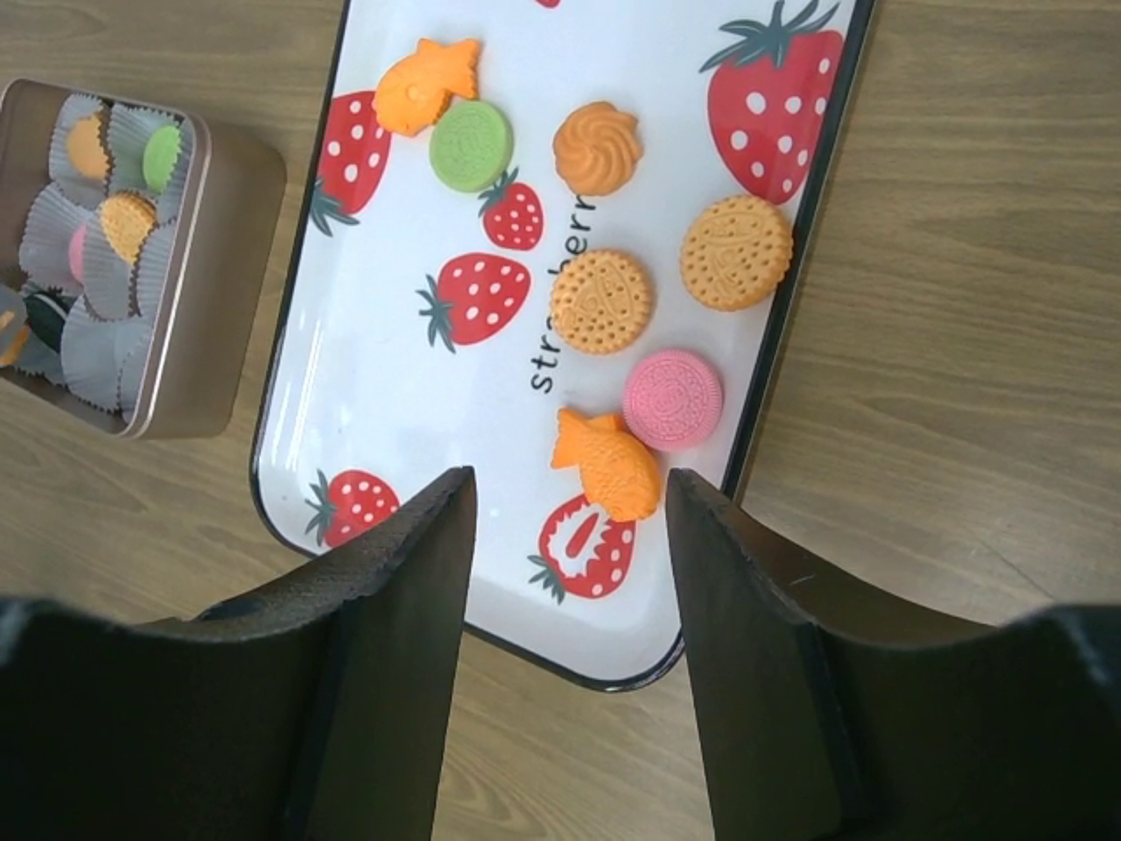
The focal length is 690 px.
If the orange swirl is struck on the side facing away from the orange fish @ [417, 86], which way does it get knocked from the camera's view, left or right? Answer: left
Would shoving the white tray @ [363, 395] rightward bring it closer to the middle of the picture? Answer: yes
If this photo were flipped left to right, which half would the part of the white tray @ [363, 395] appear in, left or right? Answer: right
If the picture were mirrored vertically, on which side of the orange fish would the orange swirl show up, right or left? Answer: right
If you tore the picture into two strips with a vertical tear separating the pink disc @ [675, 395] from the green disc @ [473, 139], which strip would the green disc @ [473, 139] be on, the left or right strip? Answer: left
